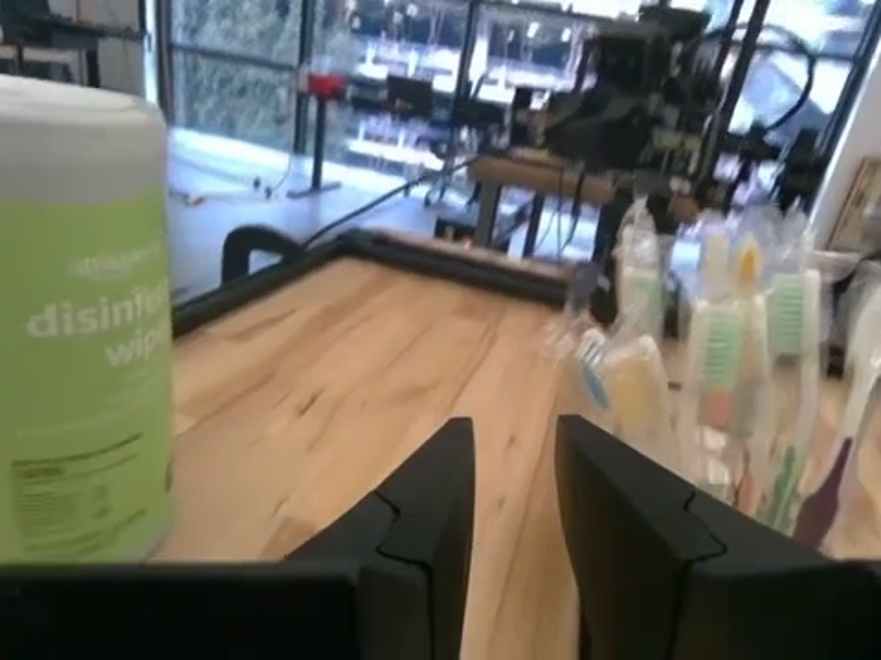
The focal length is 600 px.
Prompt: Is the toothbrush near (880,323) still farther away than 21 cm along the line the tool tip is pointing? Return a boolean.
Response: False

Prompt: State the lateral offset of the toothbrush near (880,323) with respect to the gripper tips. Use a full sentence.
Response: Compared with the fingertips, the toothbrush near (880,323) sits off to the side by 12.5 cm right.

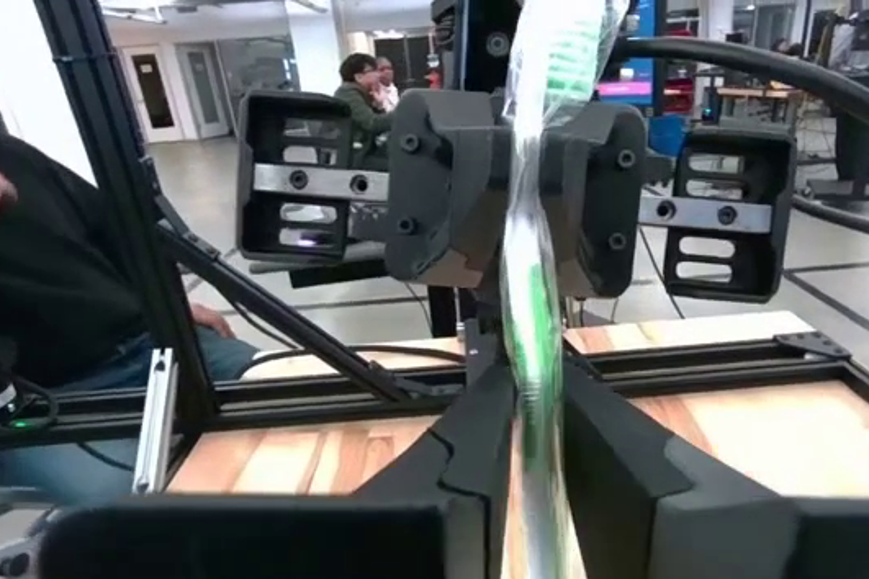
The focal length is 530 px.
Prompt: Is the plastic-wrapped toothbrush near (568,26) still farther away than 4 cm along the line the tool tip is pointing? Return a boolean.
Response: False

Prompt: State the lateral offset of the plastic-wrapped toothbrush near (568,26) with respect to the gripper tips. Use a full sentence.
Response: Compared with the fingertips, the plastic-wrapped toothbrush near (568,26) sits off to the side by 0.7 cm right.

